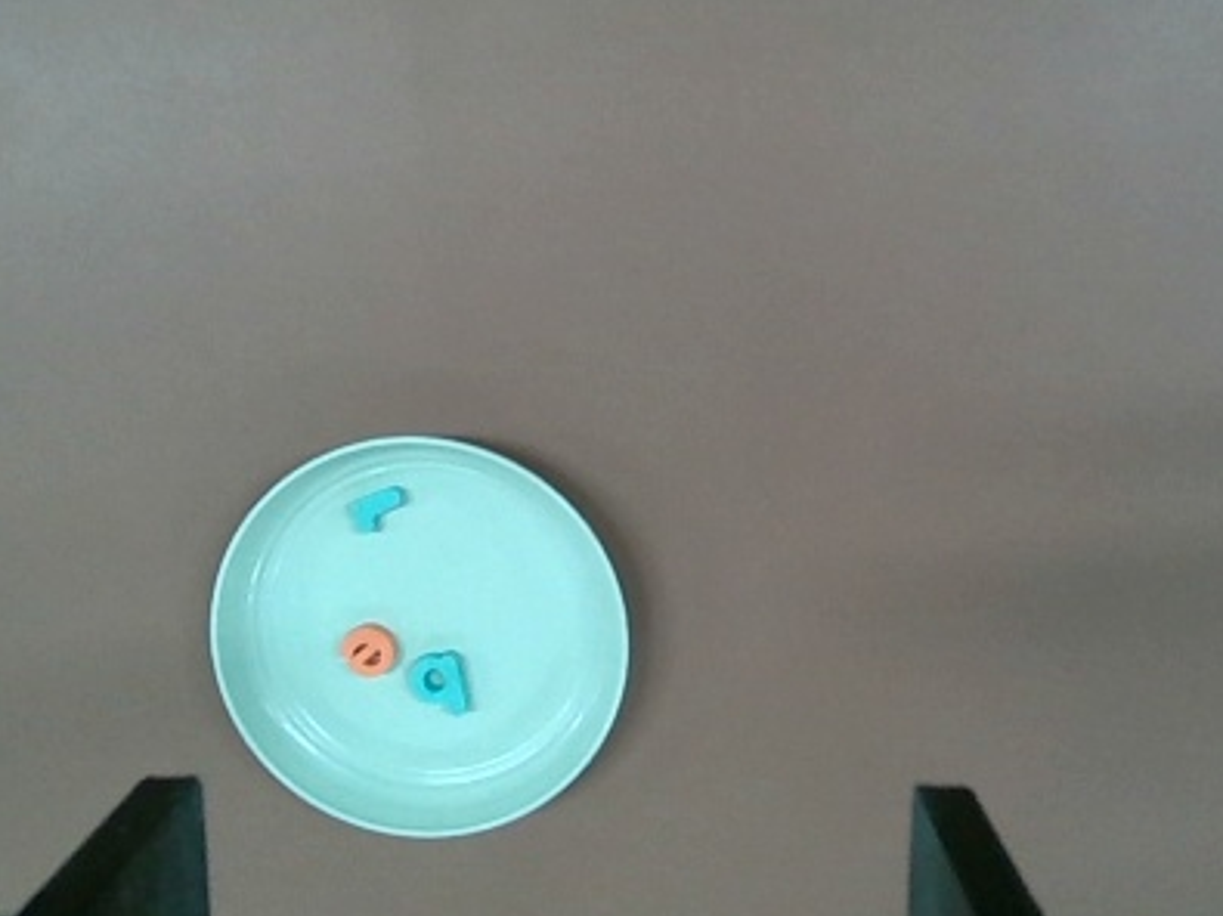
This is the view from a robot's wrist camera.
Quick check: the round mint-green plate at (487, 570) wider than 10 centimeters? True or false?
true
